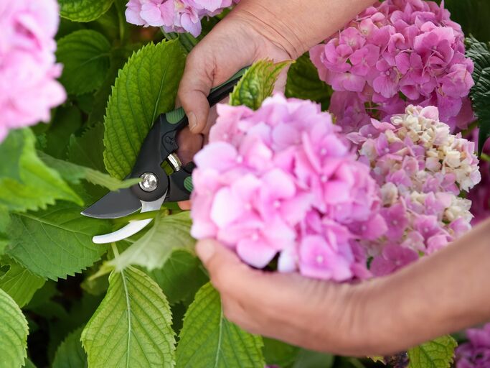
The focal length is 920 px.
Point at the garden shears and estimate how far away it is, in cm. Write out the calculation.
Location: (155, 172)
Opposite edges: (100, 243), (245, 67)
Span in the image = √((245 - 100)² + (243 - 67)²) = 228 px
Physical span ≈ 19.2 cm
Distance = focal length · physical span / span in the image = 920 · 19.2 / 228 = 77.5 cm
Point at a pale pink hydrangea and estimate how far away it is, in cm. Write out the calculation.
Location: (286, 190)
Opposite edges: (210, 134), (368, 272)
Span in the image = √((368 - 210)² + (272 - 134)²) = 210 px
Physical span ≈ 14.0 cm
Distance = focal length · physical span / span in the image = 920 · 14.0 / 210 = 61.3 cm
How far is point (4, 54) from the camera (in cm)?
57.2
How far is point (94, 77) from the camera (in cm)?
107.7
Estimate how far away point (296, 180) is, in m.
0.611
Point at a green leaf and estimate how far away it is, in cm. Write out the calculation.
Location: (140, 101)
Opposite edges: (108, 172), (170, 41)
Span in the image = √((170 - 108)² + (172 - 41)²) = 145 px
Physical span ≈ 12.8 cm
Distance = focal length · physical span / span in the image = 920 · 12.8 / 145 = 81.2 cm
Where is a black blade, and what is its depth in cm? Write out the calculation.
Location: (114, 205)
Opposite edges: (82, 213), (138, 199)
Span in the image = √((138 - 82)² + (213 - 199)²) = 58 px
Physical span ≈ 4.9 cm
Distance = focal length · physical span / span in the image = 920 · 4.9 / 58 = 77.7 cm
